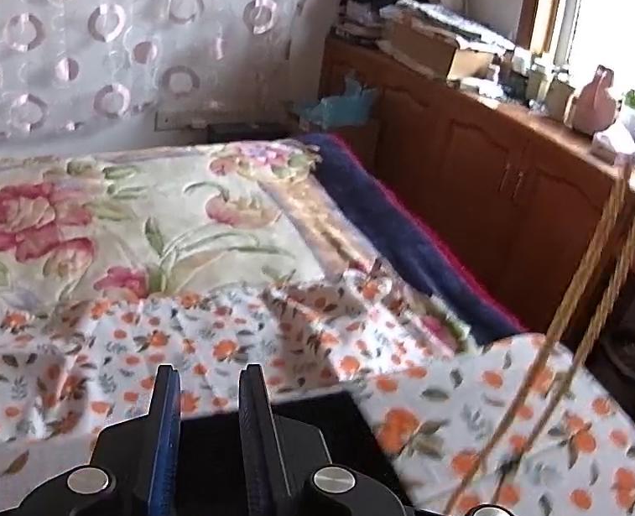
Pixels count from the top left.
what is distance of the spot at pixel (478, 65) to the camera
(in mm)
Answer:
1698 millimeters
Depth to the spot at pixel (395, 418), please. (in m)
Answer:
0.376 meters
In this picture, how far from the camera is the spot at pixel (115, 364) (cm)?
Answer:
68.8 centimeters
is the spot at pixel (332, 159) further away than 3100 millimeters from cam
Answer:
No
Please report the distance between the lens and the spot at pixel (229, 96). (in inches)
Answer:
81.4 inches
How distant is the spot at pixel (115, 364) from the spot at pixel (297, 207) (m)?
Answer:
0.625 meters
